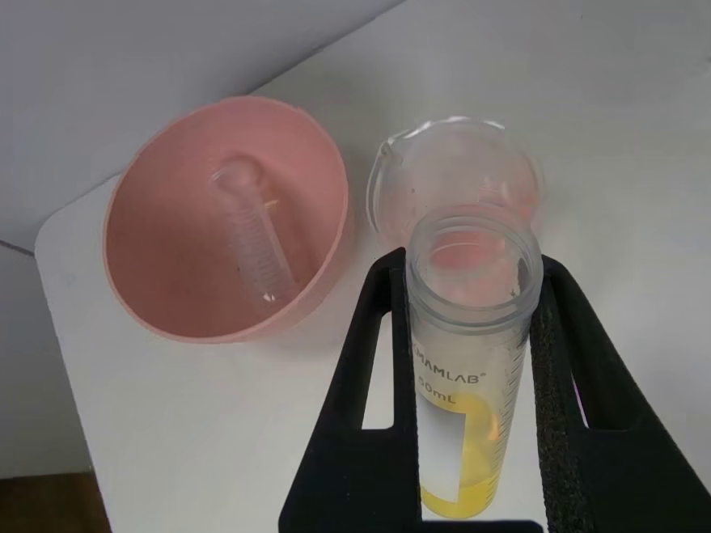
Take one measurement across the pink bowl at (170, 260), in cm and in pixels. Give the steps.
Real span ≈ 14.5 cm
Opposite edges: (104, 236), (349, 204)
Span in the image = sqrt((349 - 104)^2 + (236 - 204)^2) = 247 px
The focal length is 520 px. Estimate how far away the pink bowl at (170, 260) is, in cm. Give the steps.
Depth = focal length * real span / span in the image = 520 * 14.5 / 247 = 30.5 cm
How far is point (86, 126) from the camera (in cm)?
36.0
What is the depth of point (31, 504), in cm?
116.7
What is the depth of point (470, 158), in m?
0.27
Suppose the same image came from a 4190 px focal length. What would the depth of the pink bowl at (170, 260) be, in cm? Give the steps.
Depth = focal length * real span / span in the image = 4190 * 14.5 / 247 = 246.0 cm
